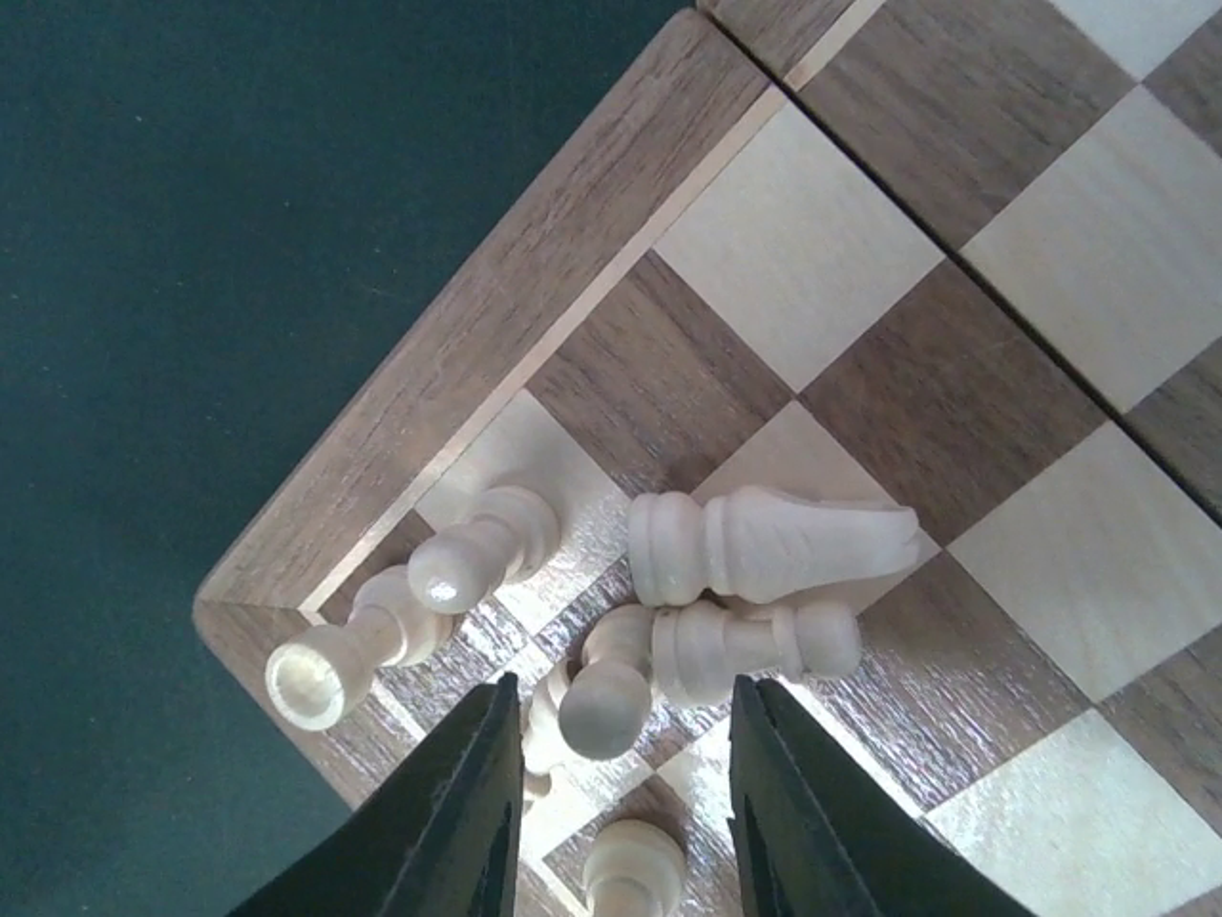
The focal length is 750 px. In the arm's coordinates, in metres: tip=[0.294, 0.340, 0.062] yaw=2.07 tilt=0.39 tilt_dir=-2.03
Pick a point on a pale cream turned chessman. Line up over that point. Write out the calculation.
Pale cream turned chessman: pixel (760, 545)
Spot straight below the gripper: (633, 703)
Error right in the picture: about 0.016 m
Error up in the picture: about 0.021 m
Picture right, in the arm's axes = (cos(yaw), sin(yaw)) = (cos(2.07), sin(2.07)) = (-0.479, 0.878)
Picture up, in the arm's axes = (-sin(yaw), cos(yaw)) = (-0.878, -0.479)
Move = error right * picture right + error up * picture up = 0.016 * (-0.479, 0.878) + 0.021 * (-0.878, -0.479) = (-0.026, 0.004) m
New position = tip + move = (0.294, 0.340) + (-0.026, 0.004) = (0.268, 0.344) m
Distance to move = sqrt((-0.026)^2 + 0.004^2) = 0.026 m
Already lined up (within 0.02 m)? 0.026 >= 0.02, so no
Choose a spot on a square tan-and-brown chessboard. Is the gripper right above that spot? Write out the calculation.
Square tan-and-brown chessboard: pixel (919, 281)
Spot straight below the gripper: (633, 703)
Error right in the picture: about 0.036 m
Error up in the picture: about 0.056 m
Picture right, in the arm's axes = (cos(yaw), sin(yaw)) = (cos(2.07), sin(2.07)) = (-0.479, 0.878)
Picture up, in the arm's axes = (-sin(yaw), cos(yaw)) = (-0.878, -0.479)
Move = error right * picture right + error up * picture up = 0.036 * (-0.479, 0.878) + 0.056 * (-0.878, -0.479) = (-0.066, 0.005) m
New position = tip + move = (0.294, 0.340) + (-0.066, 0.005) = (0.228, 0.345) m
Distance to move = sqrt((-0.066)^2 + 0.005^2) = 0.066 m
Lined up (within 0.02 m)? 0.066 >= 0.02, so no
